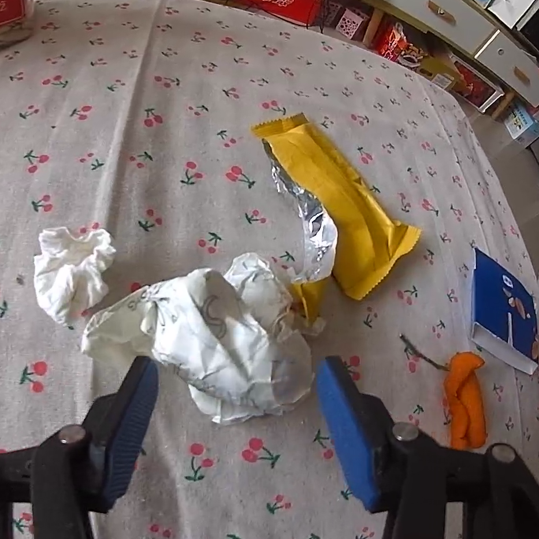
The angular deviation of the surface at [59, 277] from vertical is 63 degrees.
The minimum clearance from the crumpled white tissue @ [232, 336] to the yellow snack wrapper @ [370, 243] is 4.7 cm.
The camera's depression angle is 58 degrees.
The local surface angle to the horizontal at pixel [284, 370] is 29 degrees.
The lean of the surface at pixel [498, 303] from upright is 85 degrees.
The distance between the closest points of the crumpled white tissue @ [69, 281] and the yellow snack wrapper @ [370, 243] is 10.9 cm.
